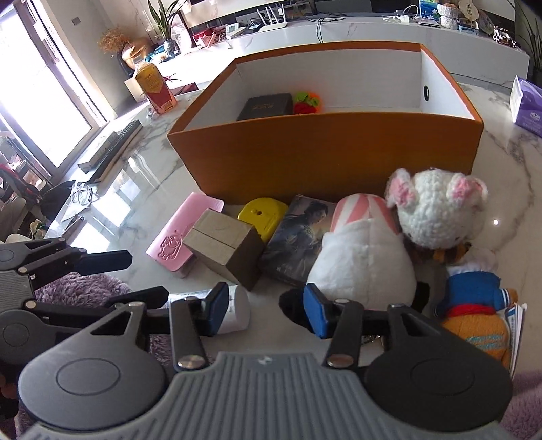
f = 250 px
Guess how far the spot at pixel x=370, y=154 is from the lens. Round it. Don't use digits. Eighteen centimetres.
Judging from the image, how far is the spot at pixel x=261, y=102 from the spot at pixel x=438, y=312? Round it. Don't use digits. Thirty-six centimetres.
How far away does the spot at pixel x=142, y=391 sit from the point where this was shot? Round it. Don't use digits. Four centimetres.
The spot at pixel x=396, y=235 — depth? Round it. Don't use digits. Fourteen centimetres.
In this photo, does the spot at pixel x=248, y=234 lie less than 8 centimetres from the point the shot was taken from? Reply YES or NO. NO.
